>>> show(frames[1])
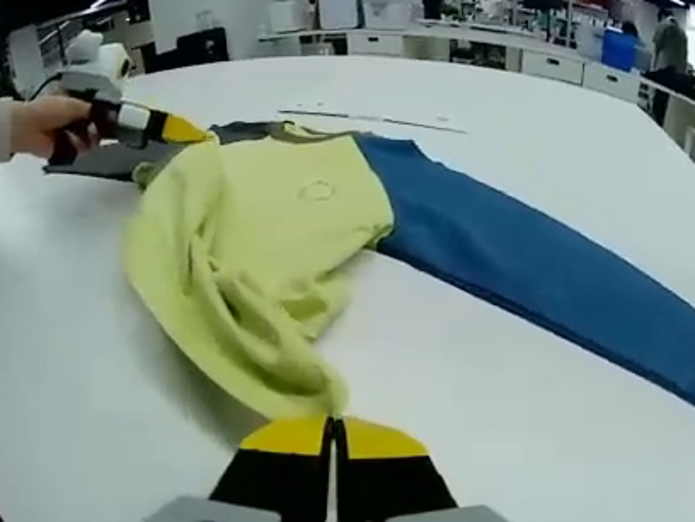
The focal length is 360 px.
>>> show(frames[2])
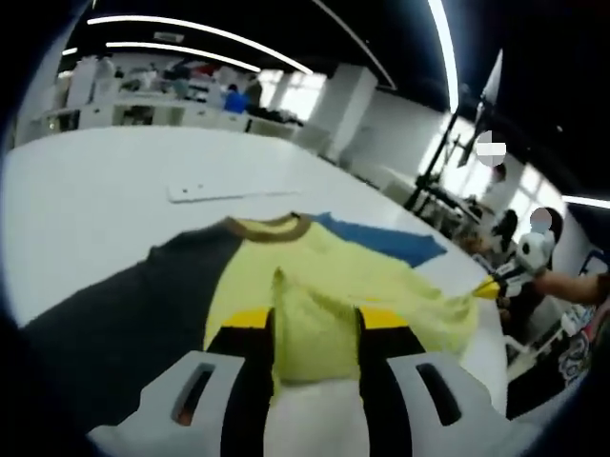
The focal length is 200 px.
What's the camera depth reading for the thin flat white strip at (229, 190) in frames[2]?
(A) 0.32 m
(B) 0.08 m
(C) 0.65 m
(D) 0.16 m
(A) 0.32 m
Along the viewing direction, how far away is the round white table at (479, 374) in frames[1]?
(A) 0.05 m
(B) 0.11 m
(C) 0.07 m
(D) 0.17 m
(D) 0.17 m
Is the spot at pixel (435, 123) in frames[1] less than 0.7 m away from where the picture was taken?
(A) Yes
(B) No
(A) Yes
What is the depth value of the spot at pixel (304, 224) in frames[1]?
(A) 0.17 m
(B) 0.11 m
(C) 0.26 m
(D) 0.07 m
(C) 0.26 m
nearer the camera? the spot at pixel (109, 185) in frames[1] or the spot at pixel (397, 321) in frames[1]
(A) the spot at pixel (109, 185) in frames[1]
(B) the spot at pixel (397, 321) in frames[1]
(B) the spot at pixel (397, 321) in frames[1]
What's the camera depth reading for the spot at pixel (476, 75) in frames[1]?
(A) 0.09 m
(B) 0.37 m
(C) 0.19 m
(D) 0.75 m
(D) 0.75 m
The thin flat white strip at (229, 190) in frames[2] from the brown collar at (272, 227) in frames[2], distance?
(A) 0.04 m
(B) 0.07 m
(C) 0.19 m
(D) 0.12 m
(D) 0.12 m
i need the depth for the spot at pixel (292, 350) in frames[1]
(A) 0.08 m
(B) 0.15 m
(B) 0.15 m
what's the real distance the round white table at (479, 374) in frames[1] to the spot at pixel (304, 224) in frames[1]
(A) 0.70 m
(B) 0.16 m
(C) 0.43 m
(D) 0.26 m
(B) 0.16 m
